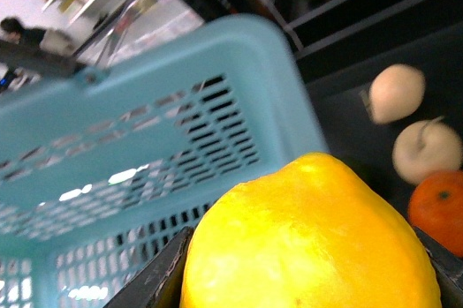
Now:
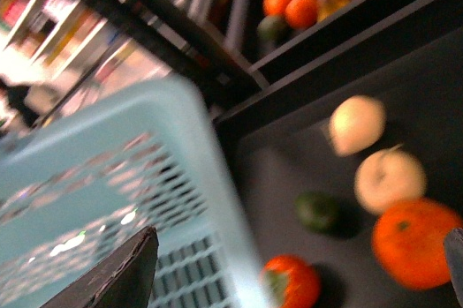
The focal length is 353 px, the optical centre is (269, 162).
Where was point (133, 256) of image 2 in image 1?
on the gripper
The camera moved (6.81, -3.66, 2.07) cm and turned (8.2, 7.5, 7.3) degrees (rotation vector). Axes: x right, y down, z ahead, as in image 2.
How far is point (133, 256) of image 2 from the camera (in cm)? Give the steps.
Match in image 1: it moves with the camera, so can't triangulate
Depth ≈ 8.3 cm
